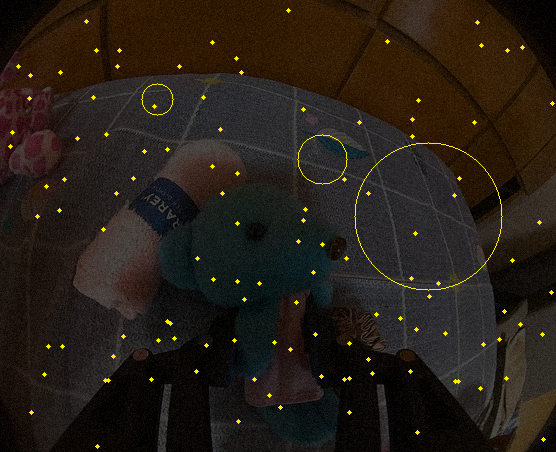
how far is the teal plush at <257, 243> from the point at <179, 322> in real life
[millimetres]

70 mm

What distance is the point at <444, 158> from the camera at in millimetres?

368 mm

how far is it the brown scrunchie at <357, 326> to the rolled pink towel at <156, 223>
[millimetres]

126 mm

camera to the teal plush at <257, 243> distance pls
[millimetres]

79 mm

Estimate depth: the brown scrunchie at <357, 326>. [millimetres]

118 mm

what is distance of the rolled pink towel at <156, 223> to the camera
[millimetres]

91 mm

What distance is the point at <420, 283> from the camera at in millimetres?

163 mm

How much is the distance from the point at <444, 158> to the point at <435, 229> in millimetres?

338 mm

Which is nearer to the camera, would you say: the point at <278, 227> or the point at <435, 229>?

The point at <278, 227>

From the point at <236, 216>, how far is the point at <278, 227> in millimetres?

18 mm

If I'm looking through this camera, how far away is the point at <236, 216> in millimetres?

84 mm

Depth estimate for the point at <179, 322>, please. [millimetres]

106 mm

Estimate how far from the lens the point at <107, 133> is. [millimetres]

137 mm

